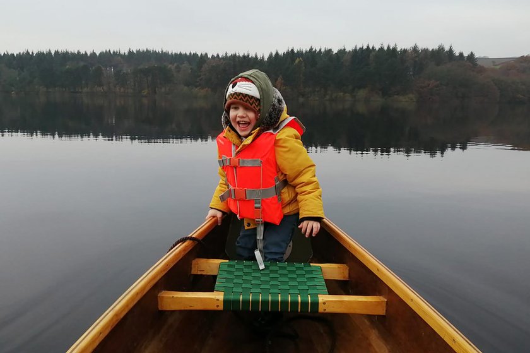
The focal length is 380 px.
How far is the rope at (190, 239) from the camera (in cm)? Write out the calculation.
Opposite edges: (167, 251), (206, 247)
Real span ≈ 34.0 cm
Apparent span = √((206 - 167)² + (251 - 247)²) = 39 px
Distance = focal length · real span / apparent span = 380 · 34.0 / 39 = 331.3 cm
